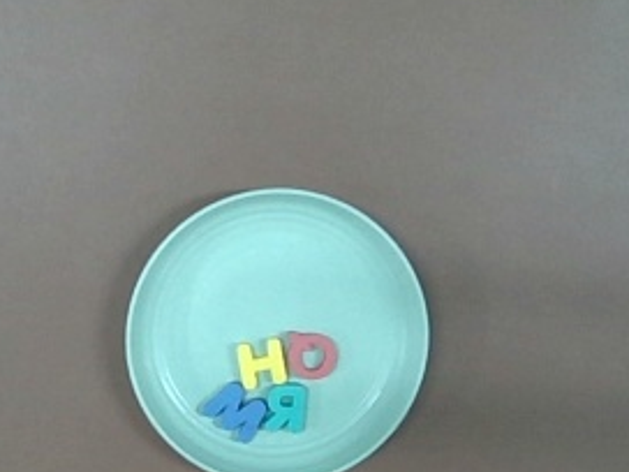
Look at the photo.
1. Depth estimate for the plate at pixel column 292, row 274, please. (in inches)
Its depth is about 23.9 inches.
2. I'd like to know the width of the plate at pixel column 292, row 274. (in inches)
It's about 7.9 inches across.
